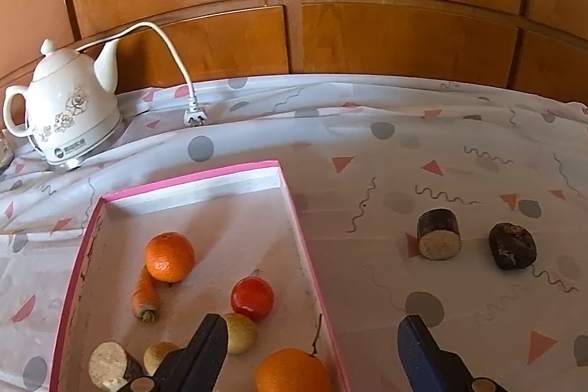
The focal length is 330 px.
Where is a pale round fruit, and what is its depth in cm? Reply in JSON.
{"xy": [239, 333], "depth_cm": 19.1}
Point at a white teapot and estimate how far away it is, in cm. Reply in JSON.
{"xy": [64, 110], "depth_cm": 34.0}
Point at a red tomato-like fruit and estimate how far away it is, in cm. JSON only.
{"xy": [251, 298], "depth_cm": 20.9}
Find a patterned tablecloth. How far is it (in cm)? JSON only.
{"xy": [475, 180], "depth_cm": 33.8}
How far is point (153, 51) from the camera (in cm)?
44.1
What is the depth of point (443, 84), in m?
0.475
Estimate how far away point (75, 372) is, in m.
0.179
